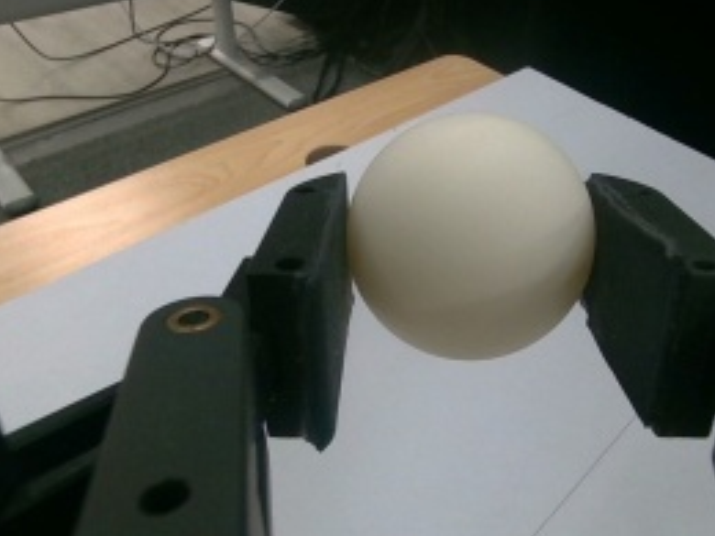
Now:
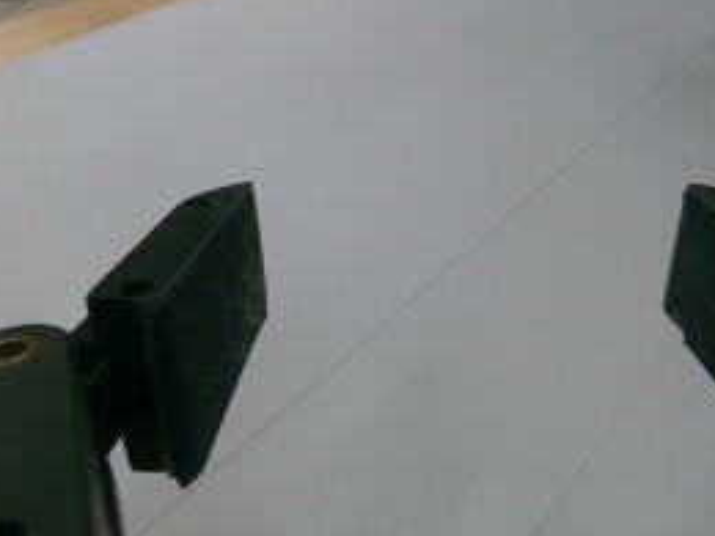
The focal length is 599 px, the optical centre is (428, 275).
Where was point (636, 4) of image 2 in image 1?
[694, 207]
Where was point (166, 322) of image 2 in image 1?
on the gripper
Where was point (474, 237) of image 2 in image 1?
[556, 499]
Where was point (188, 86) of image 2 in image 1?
hidden
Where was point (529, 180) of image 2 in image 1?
[604, 427]
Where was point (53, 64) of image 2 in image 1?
[158, 258]
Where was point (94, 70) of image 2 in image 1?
[196, 267]
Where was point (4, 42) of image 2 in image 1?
[105, 211]
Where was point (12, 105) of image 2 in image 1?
[122, 308]
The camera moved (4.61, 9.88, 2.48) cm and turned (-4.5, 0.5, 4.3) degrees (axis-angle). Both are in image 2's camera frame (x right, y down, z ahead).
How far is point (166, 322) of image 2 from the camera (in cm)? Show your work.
In image 1: it moves with the camera, so can't triangulate
Estimated depth ≈ 7.4 cm
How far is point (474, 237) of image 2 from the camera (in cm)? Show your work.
In image 1: (556, 499)
Lens distortion: small
With the camera's turn undone = (556, 499) rotated by (4.5, -0.5, -4.3) degrees = (562, 437)
Shift in y = 437 - 237 = 200 px
Pixels from centre = 437 - 275 = 162 px
Depth = (focal length × move down - pixels from centre × move ahead) / shift = (599 × 9.88 - 162 × 2.48) / 200 = (5918.12 - 401.76) / 200 = 5516.36 / 200 = 27.6 cm
